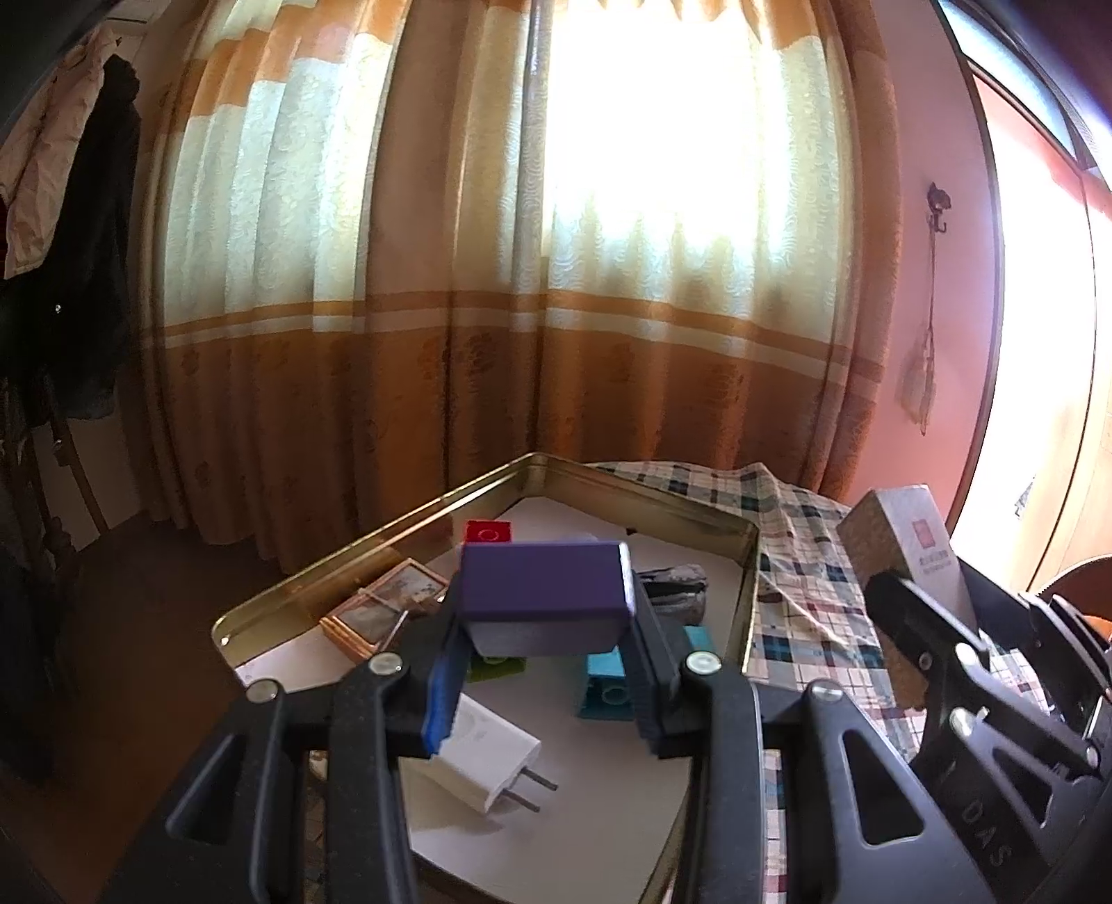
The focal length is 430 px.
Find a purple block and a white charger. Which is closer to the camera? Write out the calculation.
Purple block: at (527, 597), depth ~ 8.7 cm
White charger: at (484, 754), depth ~ 13.2 cm
Compare the depths: 8.7 < 13.2
Answer: purple block
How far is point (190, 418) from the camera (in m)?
0.92
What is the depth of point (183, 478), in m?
1.00
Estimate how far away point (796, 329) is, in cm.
62.9
